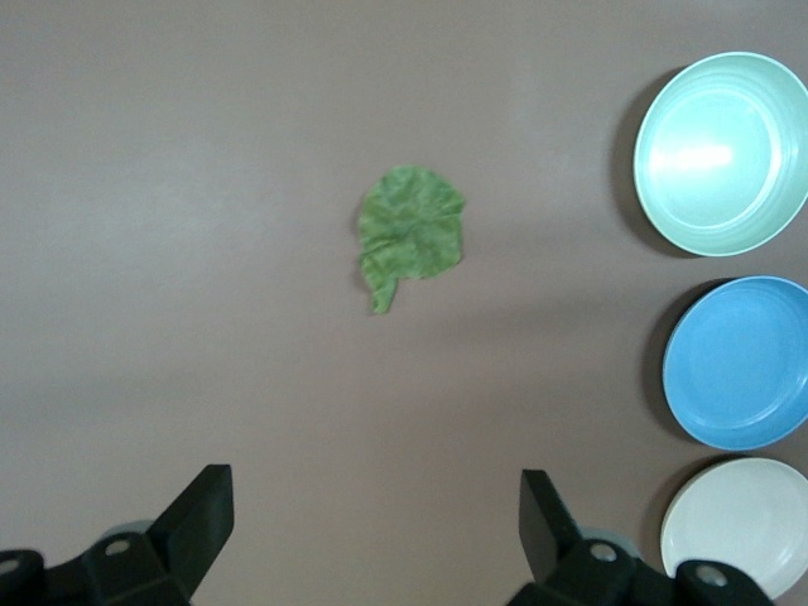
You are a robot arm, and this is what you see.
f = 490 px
### The leaf at [410, 239], left or right of the fingertips, and how much?
right 0.013 metres

### Need the vertical delta between the gripper's pointing axis and the leaf at [410, 239] in end-effector coordinates.
up 0.103 metres

### Please tell me the depth of the leaf at [410, 239] as seen from the camera.
0.496 metres

